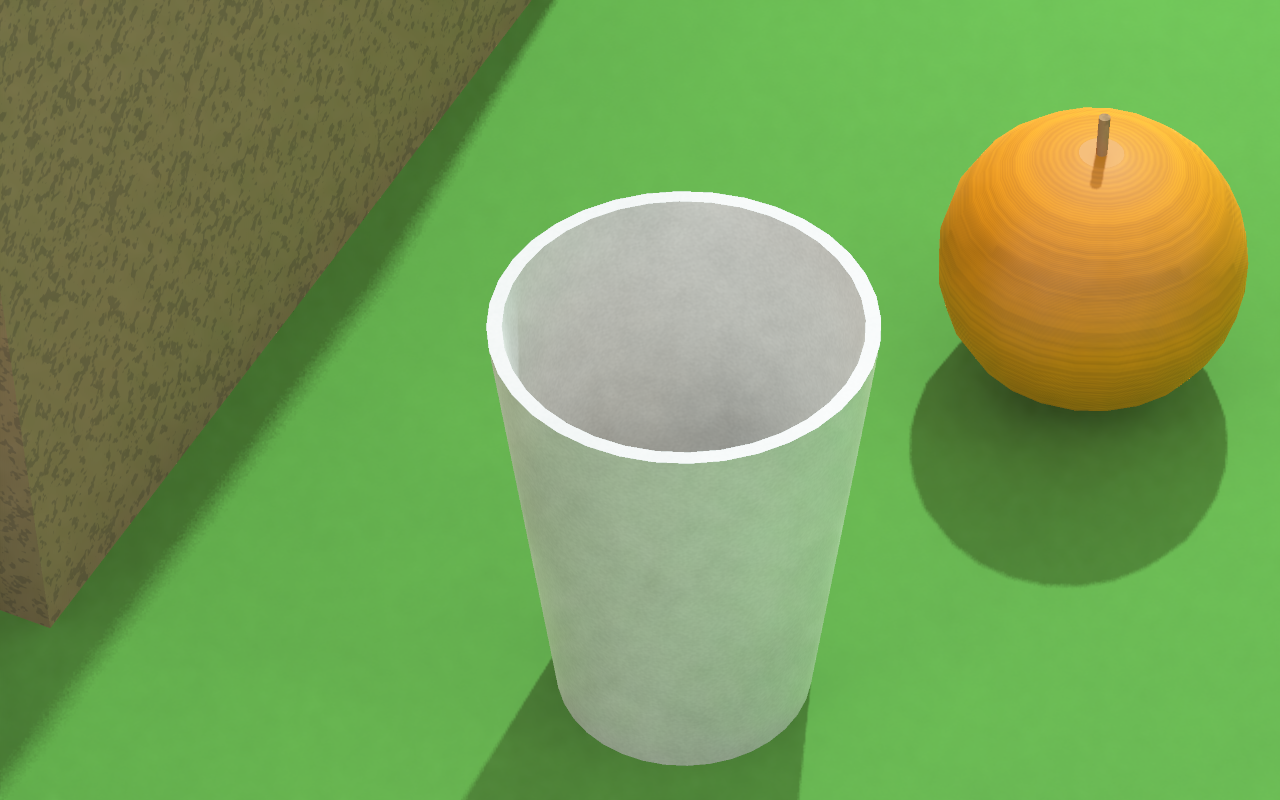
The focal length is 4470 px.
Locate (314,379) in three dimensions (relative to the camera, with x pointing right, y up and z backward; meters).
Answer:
(-0.073, 0.005, -1.006)

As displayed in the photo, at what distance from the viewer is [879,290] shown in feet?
3.365

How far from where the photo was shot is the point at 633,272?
0.907 meters

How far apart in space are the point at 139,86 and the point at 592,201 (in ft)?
0.536

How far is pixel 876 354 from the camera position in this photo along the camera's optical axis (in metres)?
0.866

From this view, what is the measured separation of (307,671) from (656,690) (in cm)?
8.3

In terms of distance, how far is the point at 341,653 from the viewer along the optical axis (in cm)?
94.7

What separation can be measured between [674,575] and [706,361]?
65mm

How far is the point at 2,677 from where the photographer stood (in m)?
0.943

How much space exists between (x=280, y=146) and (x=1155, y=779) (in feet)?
0.783

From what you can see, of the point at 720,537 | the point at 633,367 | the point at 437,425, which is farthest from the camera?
the point at 437,425

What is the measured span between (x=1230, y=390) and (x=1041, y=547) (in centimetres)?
6.6

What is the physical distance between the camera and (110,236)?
92.2cm

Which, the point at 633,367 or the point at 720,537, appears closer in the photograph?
the point at 720,537

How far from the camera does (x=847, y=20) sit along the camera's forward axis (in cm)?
109.4

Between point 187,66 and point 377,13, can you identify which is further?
point 377,13

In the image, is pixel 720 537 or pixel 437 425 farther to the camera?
pixel 437 425

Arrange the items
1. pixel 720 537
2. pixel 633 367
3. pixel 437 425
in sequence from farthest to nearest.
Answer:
1. pixel 437 425
2. pixel 633 367
3. pixel 720 537

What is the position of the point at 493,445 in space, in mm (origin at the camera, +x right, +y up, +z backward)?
(-32, -10, -991)

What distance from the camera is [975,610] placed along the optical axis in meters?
0.954

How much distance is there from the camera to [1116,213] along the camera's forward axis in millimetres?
955

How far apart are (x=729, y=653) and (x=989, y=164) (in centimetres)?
14.2

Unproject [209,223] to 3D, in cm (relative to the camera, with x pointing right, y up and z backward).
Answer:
(-9.3, 3.8, -96.5)
